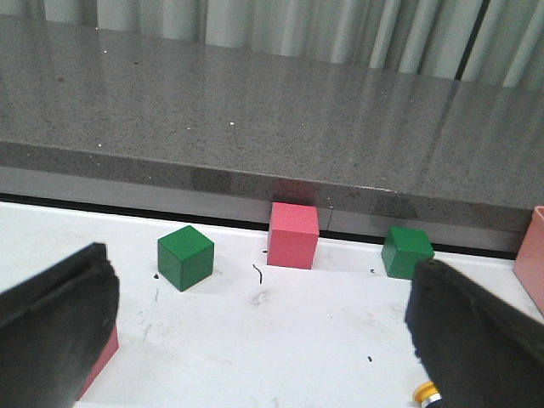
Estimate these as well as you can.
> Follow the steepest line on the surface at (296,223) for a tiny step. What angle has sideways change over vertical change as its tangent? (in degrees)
89
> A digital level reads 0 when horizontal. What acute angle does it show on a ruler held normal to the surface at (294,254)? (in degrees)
0
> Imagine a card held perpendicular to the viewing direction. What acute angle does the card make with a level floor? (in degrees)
56
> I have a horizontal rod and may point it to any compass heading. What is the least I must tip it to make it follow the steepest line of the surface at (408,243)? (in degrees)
2
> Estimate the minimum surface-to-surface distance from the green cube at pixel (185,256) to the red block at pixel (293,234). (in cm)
7.0
